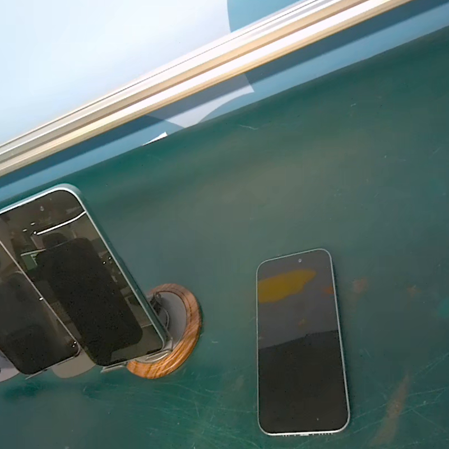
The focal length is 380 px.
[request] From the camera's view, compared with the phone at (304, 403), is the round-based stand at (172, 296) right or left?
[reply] left
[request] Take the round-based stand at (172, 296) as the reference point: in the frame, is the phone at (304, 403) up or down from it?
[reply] down
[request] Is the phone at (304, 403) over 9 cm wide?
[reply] no
